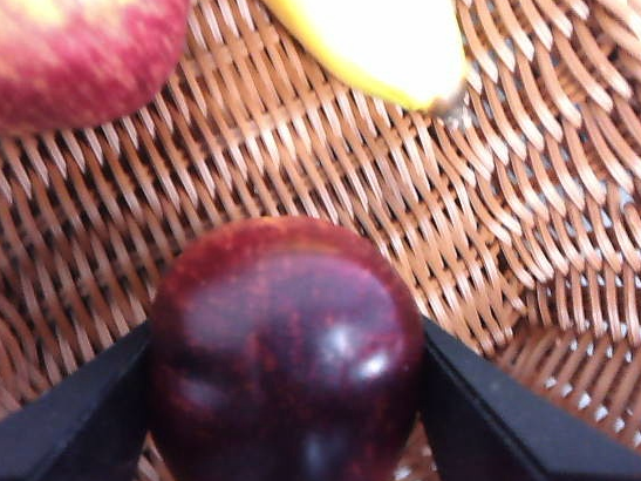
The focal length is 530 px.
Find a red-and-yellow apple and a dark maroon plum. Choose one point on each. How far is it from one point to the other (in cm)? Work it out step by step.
Red-and-yellow apple: at (45, 24), depth ≈ 9.0 cm
Dark maroon plum: at (286, 349), depth ≈ 8.8 cm
Offset across the image ≈ 6.8 cm
Depth offset = 9.0 - 8.8 = 0.2 cm
Distance = √(offset across the image² + depth offset²) = √(6.8² + 0.2²) = 6.8 cm
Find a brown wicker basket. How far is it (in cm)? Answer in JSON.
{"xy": [513, 217], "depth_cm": 15.5}
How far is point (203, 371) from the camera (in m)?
0.090
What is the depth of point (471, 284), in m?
0.163
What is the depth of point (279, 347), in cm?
8.8
